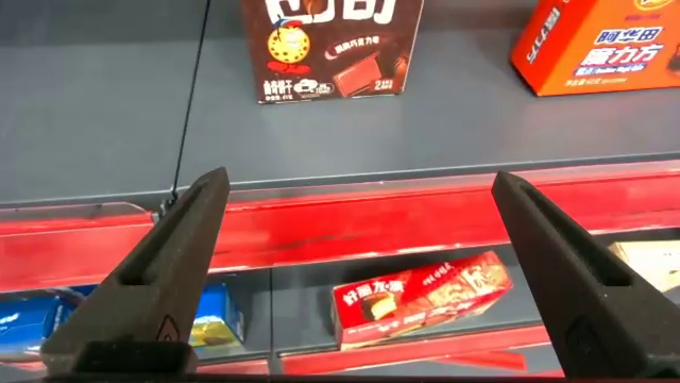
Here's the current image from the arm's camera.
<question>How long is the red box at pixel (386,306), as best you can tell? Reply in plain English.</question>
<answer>Along its longest axis, the red box at pixel (386,306) measures 24.7 cm.</answer>
